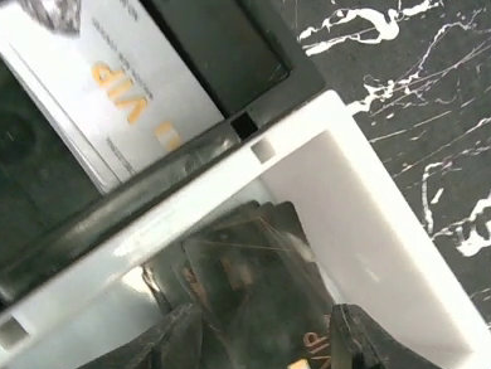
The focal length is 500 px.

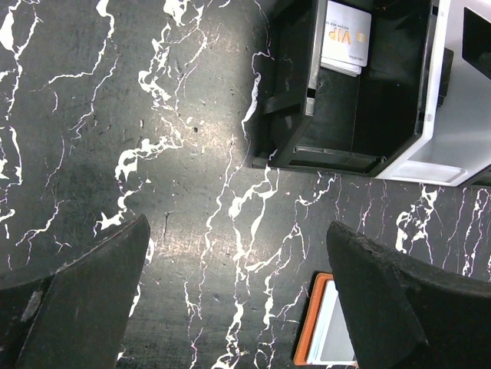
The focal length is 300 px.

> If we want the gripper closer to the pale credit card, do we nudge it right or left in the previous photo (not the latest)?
left
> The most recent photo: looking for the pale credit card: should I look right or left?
right
